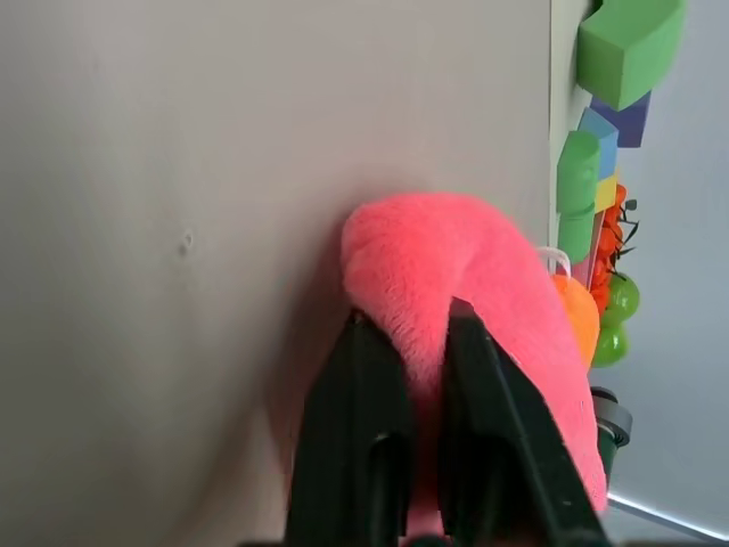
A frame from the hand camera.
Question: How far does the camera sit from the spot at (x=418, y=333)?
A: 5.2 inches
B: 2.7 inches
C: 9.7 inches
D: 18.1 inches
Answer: B

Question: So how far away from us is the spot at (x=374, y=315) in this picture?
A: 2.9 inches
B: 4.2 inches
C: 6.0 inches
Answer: A

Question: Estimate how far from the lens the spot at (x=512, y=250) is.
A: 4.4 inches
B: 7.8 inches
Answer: A

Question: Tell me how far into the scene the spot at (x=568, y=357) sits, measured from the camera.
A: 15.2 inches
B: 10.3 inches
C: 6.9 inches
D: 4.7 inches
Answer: D

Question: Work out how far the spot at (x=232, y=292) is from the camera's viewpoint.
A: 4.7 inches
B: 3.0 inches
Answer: B

